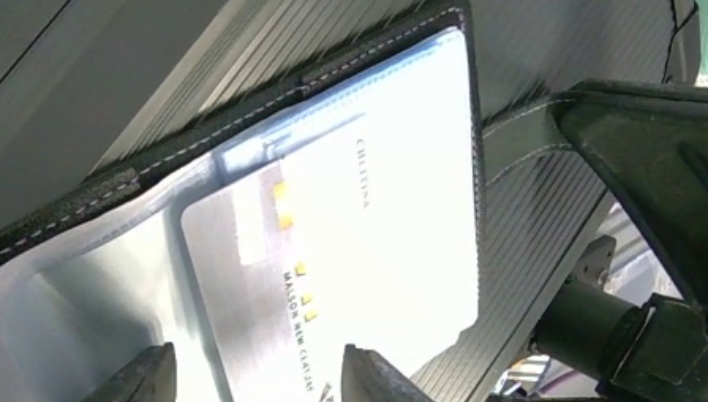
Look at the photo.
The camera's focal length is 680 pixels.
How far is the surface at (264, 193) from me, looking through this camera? Estimated at 14.9 cm.
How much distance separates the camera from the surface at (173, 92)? The depth is 13.1 cm.
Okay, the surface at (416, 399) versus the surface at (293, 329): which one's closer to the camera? The surface at (416, 399) sits closer.
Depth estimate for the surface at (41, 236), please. Around 11.8 cm.
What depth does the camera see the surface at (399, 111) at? 16.8 cm, roughly.
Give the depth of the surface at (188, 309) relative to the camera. The depth is 14.3 cm.
